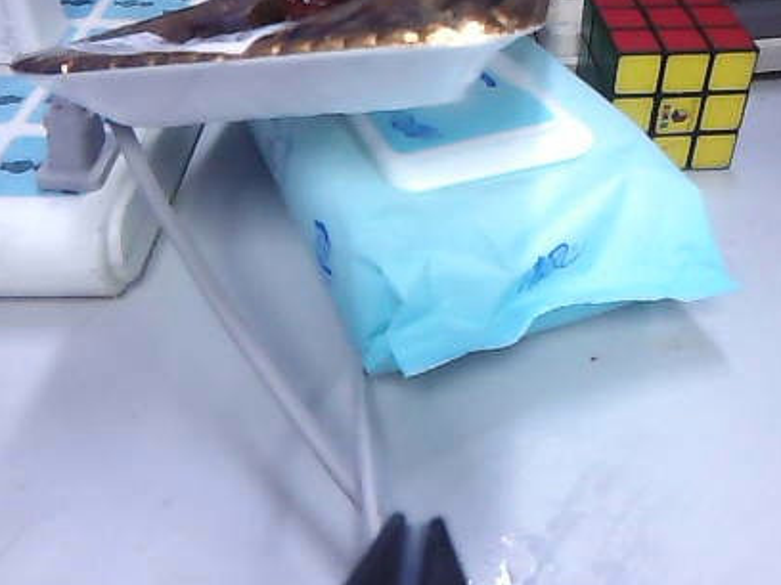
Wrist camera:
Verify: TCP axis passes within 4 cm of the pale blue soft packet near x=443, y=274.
no
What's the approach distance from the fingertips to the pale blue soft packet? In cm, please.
13.0
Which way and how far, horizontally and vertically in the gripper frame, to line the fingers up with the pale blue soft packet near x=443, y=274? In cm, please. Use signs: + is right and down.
-0.8, 5.9
